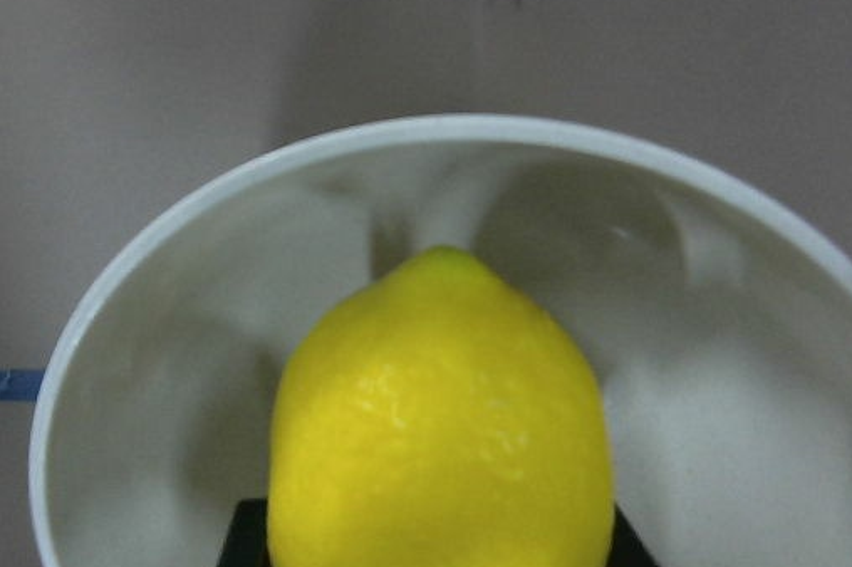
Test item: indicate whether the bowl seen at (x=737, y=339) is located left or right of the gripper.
Right.
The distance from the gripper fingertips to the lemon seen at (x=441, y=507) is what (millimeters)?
About 41 millimeters.
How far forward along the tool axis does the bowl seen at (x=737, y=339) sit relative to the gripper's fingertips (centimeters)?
About 0.7 centimeters.
